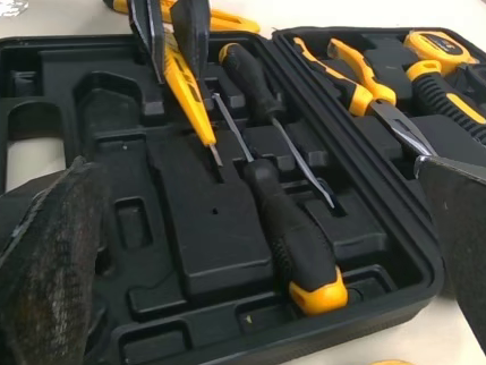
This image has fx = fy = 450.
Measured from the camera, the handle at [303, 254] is 19 cm away.
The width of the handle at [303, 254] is 2 cm.
